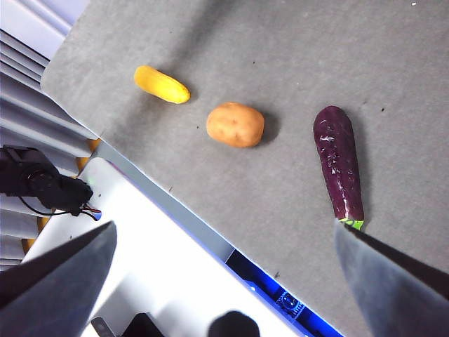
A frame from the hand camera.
(1) Tell me the width of the potato near 234,124 in the real world. Tell me briefly.
Solution: About 0.060 metres across.
